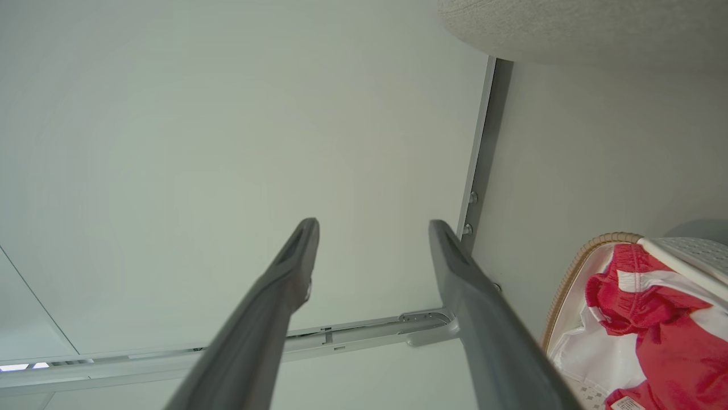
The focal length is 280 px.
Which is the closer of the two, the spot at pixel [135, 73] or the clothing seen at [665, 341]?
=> the clothing seen at [665, 341]
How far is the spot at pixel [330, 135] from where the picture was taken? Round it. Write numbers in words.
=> twenty-five inches
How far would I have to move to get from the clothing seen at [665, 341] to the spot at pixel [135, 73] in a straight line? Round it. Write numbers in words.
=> thirty-five inches
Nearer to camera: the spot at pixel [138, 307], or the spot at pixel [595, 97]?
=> the spot at pixel [595, 97]
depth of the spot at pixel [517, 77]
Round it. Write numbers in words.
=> twenty-five inches
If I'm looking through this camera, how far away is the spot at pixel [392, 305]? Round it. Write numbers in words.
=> thirty-six inches
